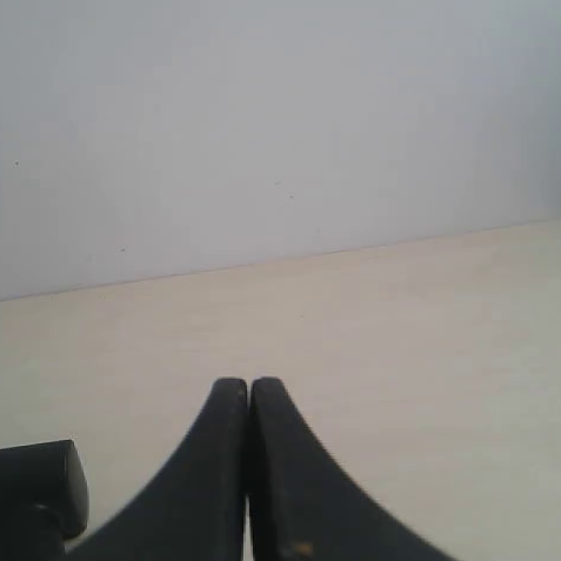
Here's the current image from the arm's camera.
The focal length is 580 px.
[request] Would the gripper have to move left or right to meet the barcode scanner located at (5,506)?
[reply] left
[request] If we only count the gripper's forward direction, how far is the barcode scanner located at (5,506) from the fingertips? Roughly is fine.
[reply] 0.17 meters
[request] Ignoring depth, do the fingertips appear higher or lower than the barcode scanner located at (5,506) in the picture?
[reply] higher
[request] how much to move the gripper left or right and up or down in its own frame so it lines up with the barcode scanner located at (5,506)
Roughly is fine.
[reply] left by 0.14 meters and down by 0.18 meters
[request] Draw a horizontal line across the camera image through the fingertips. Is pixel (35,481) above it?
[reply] no
